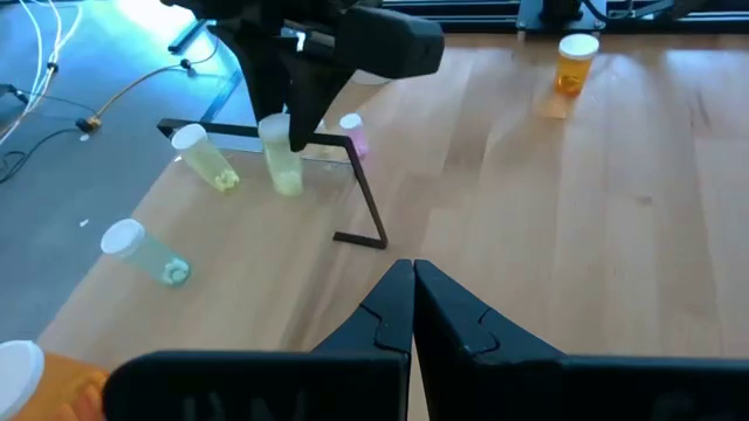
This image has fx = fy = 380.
Width-wise, the yellowish medicine bottle @ (578,45) comes in at 42 millimetres.
